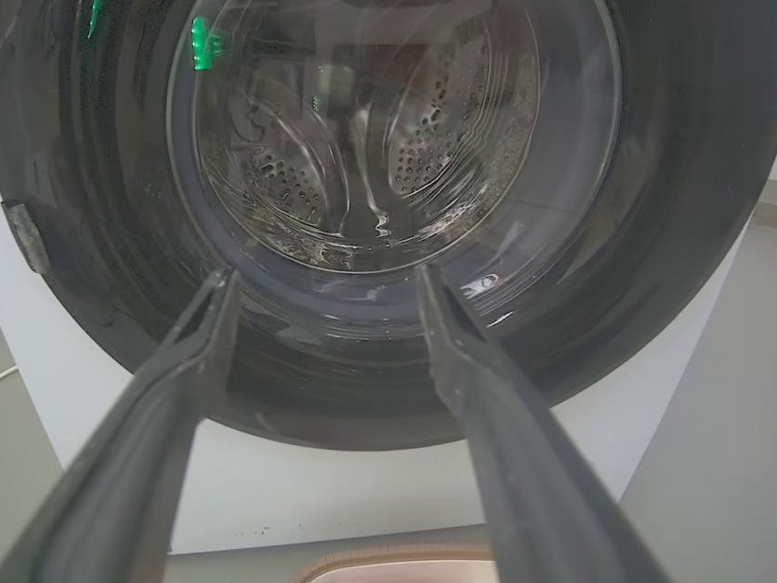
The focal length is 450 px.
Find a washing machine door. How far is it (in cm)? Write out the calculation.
Location: (672, 162)
Opposite edges: (0, 192), (760, 192)
Apparent size = 760 - 0 = 760 px
Physical size ≈ 49.0 cm
Distance from the camera = focal length × physical size / apparent size = 450 × 49.0 / 760 = 29.0 cm
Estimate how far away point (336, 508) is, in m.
0.482
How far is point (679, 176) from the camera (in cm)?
29.7
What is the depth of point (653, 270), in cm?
32.5
